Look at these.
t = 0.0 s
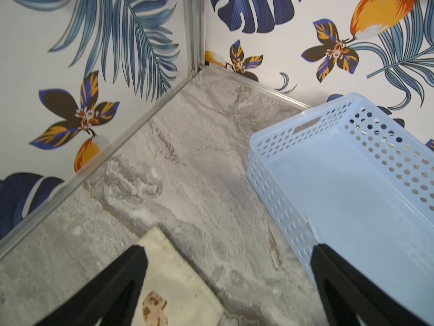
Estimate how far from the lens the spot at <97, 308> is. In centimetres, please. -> 7.3 cm
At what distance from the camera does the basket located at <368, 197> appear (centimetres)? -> 30.2 cm
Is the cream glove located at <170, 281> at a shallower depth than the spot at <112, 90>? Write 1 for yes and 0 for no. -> 1
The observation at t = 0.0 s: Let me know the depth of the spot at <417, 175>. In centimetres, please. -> 27.9 cm
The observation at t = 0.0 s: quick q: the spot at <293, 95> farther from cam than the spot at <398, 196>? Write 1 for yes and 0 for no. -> 1
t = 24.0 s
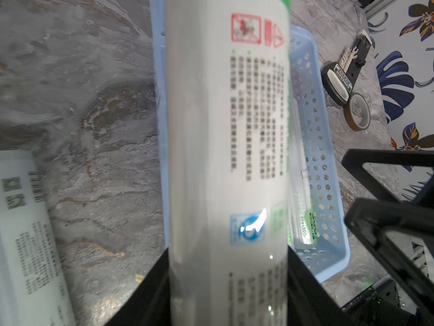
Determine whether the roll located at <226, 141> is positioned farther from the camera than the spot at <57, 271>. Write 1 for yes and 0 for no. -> 0
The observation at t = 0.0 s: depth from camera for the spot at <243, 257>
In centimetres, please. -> 24.8 cm
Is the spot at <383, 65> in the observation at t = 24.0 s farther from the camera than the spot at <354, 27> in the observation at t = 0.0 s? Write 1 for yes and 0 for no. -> 1
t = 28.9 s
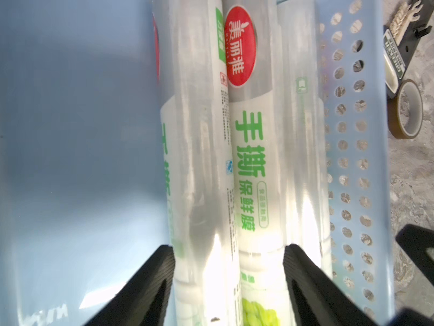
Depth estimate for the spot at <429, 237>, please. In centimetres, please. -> 12.5 cm
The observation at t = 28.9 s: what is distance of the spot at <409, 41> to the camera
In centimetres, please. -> 25.9 cm
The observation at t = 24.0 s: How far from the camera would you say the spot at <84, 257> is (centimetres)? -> 20.9 cm
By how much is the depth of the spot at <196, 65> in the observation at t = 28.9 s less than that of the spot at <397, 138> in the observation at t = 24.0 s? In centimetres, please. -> 42.6 cm
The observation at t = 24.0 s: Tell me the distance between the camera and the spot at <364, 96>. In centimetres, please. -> 46.4 cm
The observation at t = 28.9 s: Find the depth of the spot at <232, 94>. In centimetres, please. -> 12.0 cm
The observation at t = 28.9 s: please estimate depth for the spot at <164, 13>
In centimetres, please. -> 10.0 cm
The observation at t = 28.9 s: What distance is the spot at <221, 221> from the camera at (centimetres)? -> 10.8 cm
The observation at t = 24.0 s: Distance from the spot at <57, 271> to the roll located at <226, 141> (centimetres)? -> 21.8 cm
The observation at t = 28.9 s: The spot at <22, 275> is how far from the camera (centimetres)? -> 11.8 cm
